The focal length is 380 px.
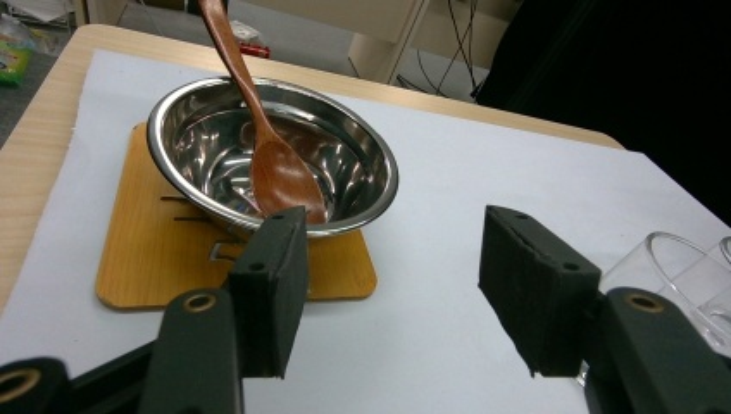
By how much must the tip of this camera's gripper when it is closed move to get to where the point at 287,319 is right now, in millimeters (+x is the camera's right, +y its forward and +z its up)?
(-25, -37, -16)

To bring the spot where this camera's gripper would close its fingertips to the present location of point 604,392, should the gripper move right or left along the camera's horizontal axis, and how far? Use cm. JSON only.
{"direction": "right", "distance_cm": 3.1}

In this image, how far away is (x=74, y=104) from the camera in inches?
10.75

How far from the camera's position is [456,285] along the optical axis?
248 millimetres

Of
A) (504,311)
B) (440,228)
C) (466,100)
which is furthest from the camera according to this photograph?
(466,100)

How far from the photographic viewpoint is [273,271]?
7.0 cm

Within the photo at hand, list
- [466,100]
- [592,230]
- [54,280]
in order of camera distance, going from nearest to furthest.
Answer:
[54,280] < [592,230] < [466,100]

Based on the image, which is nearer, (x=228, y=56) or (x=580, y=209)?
(x=228, y=56)

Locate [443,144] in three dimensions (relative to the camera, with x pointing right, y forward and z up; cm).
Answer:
(8.2, 38.4, 6.5)

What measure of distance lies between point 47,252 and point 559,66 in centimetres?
163.9

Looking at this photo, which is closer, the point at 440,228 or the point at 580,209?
the point at 440,228

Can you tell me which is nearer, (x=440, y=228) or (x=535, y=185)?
(x=440, y=228)

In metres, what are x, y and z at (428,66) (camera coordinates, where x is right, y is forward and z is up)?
(0.424, 2.466, 0.933)

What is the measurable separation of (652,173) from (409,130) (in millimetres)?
423

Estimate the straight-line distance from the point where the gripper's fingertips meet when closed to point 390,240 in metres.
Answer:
0.143

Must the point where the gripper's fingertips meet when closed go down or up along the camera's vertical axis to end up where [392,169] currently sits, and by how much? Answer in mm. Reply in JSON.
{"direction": "up", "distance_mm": 30}

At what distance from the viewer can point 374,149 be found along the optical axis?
241 mm

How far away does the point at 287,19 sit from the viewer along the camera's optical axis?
2407 millimetres

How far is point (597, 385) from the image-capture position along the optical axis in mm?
65

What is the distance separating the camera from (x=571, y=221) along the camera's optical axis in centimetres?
36.4

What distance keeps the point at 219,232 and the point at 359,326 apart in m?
0.093

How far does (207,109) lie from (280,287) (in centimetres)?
18.9

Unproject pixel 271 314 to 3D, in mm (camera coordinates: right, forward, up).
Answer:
(-17, 69, -20)

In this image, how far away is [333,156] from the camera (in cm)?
25.8

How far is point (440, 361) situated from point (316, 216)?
107mm

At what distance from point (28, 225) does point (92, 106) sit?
3.68 inches

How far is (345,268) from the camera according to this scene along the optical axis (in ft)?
0.726
